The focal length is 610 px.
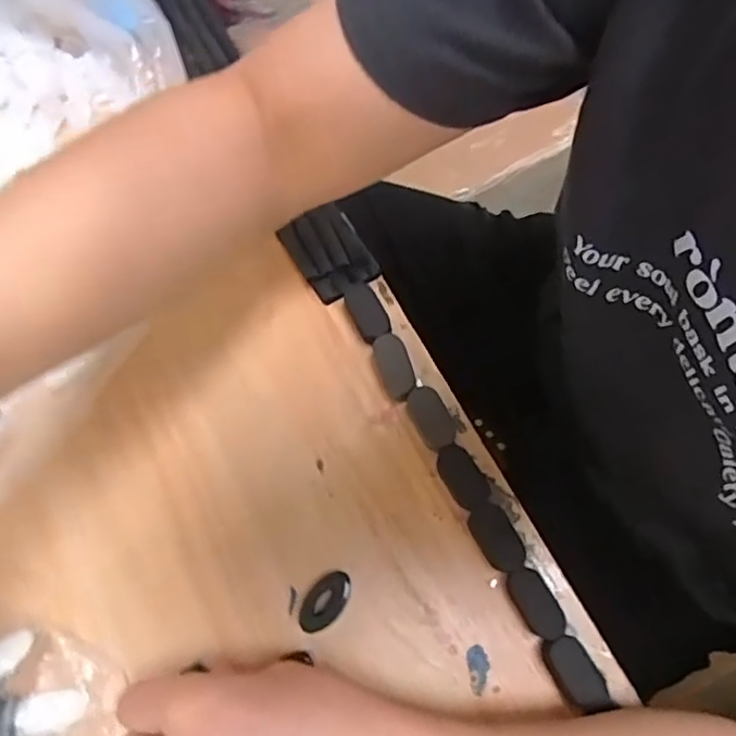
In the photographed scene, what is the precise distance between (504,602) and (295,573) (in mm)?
115

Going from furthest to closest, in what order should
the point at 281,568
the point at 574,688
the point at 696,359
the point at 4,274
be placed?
the point at 281,568 → the point at 574,688 → the point at 696,359 → the point at 4,274

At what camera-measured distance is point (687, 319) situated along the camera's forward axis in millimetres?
262

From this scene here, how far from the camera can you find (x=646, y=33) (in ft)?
0.66

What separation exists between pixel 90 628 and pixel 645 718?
0.919ft

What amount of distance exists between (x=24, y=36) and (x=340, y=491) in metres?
0.39

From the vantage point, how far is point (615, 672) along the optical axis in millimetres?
319

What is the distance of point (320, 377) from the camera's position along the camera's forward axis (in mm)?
374

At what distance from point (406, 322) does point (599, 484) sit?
19.1 cm

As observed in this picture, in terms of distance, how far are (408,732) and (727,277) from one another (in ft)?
0.70

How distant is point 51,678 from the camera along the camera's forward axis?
0.32 m

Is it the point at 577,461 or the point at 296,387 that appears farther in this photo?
the point at 577,461

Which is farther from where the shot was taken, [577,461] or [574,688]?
[577,461]

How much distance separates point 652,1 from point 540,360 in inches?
11.67

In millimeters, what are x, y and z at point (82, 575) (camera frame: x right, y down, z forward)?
(-156, 114, 341)

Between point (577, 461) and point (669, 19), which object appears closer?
point (669, 19)

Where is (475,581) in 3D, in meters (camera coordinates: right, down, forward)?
(0.059, 0.117, 0.331)

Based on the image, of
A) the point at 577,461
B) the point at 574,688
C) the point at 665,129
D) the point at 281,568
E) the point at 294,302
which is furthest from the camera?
the point at 577,461

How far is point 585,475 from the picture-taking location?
44.4 cm

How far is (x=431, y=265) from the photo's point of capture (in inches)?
17.81

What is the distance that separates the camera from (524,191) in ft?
1.90

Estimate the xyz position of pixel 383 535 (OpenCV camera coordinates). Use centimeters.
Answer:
(0.9, 9.4, 34.1)

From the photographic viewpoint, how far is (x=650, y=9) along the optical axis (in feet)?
0.64
